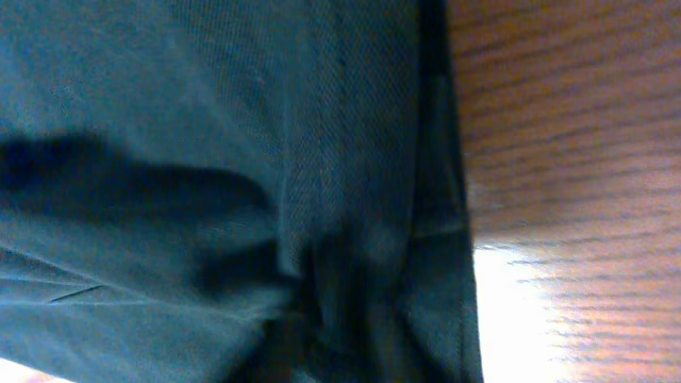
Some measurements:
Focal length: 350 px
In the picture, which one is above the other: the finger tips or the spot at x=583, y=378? In the picture, the finger tips are above the spot at x=583, y=378.
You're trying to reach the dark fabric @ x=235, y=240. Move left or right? The answer is left.
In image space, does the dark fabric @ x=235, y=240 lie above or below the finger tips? The dark fabric @ x=235, y=240 appears above the finger tips in the 2D image.
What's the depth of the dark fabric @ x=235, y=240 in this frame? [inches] It's 4.3 inches away.
